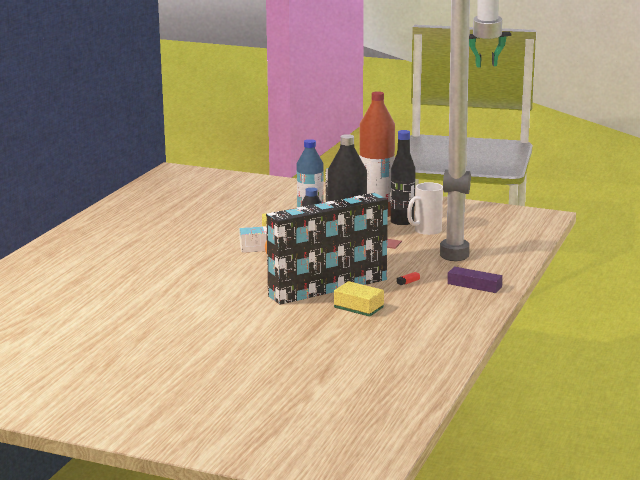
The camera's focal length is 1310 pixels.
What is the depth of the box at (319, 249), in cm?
298.8
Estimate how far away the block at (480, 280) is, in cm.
288.7
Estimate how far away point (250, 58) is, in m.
7.76
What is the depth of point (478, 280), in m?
2.85
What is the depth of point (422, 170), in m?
4.26
